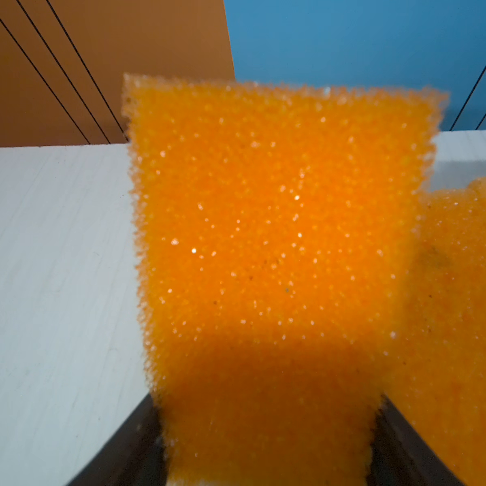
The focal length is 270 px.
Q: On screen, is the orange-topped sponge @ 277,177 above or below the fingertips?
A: above
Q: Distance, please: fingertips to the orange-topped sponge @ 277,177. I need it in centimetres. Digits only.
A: 7.2
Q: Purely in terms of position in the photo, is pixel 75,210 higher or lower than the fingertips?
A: higher
